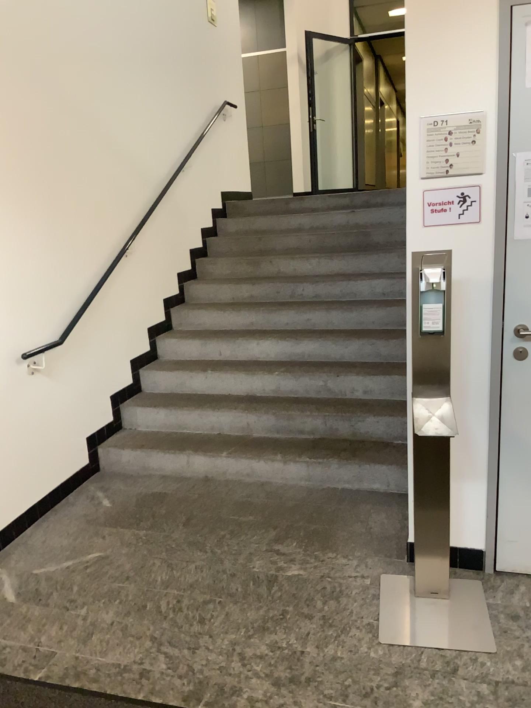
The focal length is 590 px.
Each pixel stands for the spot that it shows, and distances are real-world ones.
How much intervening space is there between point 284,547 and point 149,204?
272 centimetres

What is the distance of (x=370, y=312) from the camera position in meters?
4.25

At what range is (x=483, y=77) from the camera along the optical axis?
79.3 inches

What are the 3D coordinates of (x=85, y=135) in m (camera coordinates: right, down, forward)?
(-1.06, -1.25, 3.51)

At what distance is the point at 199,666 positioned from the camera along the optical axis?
203 cm

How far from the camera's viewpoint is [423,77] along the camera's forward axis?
207 centimetres

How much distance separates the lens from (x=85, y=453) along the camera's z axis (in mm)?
3520

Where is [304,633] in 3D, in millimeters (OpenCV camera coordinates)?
(145, 1045, 2150)

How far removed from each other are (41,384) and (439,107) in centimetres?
233

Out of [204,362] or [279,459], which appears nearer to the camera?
[279,459]

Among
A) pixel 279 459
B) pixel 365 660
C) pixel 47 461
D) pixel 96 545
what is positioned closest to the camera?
pixel 365 660

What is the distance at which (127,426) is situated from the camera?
12.5 ft

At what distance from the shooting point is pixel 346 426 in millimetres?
3479

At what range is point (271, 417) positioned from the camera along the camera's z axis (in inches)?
144

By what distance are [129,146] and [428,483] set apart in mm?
3043

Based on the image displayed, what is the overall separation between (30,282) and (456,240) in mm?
2094

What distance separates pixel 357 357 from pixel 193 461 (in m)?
1.26

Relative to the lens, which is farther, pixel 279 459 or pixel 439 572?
pixel 279 459

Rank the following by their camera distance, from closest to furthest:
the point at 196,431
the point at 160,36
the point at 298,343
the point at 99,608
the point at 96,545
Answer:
1. the point at 99,608
2. the point at 96,545
3. the point at 196,431
4. the point at 298,343
5. the point at 160,36

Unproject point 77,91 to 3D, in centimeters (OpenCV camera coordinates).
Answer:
(-108, -148, 342)

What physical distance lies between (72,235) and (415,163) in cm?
206

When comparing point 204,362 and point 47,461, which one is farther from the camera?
point 204,362

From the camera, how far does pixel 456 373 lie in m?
2.18
